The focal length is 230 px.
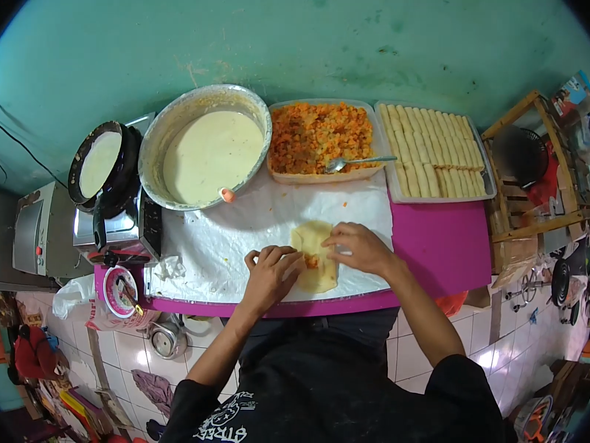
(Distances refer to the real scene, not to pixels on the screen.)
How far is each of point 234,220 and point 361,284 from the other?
321 millimetres

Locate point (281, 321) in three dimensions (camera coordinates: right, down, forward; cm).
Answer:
(-3.3, 24.3, 51.4)

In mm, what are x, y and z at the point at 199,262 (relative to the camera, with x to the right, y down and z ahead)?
(-216, 92, 479)

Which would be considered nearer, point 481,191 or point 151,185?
point 151,185

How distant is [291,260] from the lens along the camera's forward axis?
439mm

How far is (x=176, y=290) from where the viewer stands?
46.9cm

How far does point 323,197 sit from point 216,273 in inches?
11.82

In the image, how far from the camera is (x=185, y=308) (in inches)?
18.61

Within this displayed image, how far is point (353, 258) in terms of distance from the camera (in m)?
0.413

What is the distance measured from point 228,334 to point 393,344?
1.034 m

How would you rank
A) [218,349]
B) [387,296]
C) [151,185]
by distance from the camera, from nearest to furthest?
[218,349] < [151,185] < [387,296]

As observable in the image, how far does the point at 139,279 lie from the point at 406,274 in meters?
0.624

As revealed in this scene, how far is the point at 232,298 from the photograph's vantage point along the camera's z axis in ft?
1.553

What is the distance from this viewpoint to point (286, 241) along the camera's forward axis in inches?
19.71

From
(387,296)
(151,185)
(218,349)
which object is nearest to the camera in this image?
(218,349)

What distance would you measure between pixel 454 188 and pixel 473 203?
9.2cm

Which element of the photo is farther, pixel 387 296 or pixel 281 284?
pixel 387 296

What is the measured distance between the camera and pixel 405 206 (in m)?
0.507

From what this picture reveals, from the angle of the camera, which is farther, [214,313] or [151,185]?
[214,313]

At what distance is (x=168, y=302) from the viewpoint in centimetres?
46.7

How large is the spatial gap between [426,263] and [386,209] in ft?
0.581

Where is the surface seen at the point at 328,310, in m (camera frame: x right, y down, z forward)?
(0.074, 0.198, 0.475)

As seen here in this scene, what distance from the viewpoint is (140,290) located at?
47.2cm
